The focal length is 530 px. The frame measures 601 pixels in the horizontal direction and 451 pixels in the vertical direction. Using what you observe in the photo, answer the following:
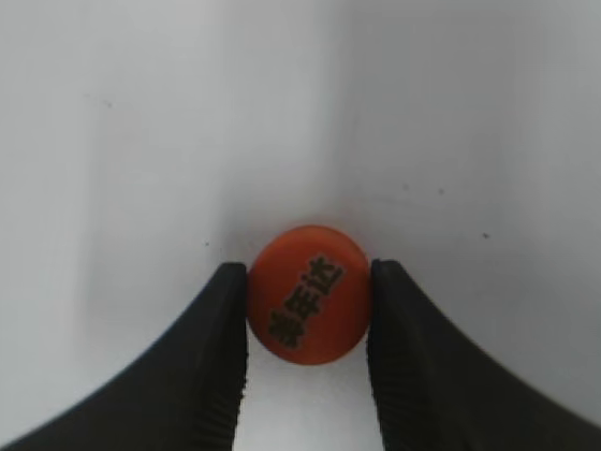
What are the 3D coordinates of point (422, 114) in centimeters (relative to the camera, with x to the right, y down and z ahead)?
(2.9, -2.6, 12.1)

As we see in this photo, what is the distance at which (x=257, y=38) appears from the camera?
0.123 meters

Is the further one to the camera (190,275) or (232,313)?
(190,275)

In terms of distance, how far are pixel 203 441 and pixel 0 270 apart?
8.6cm

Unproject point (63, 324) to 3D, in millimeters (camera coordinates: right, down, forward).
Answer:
(-58, 24, 133)

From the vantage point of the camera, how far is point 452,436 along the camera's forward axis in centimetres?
6.2

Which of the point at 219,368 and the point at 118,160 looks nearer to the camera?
the point at 219,368

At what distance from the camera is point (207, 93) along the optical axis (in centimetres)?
12.5

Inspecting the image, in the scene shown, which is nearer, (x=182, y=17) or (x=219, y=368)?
(x=219, y=368)

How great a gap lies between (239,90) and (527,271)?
0.262ft

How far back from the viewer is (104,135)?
12.8 cm

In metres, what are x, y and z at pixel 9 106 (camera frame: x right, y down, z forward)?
(-0.071, -0.029, 0.129)

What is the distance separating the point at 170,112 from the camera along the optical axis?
0.414 feet

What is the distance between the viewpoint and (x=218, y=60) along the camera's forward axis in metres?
0.124

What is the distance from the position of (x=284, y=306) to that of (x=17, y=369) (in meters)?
0.073

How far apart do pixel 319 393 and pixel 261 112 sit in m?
0.069

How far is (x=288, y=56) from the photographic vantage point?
123 millimetres

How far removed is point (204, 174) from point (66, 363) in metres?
0.058

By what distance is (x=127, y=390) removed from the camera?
0.244 feet

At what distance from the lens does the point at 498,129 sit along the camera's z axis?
120 mm
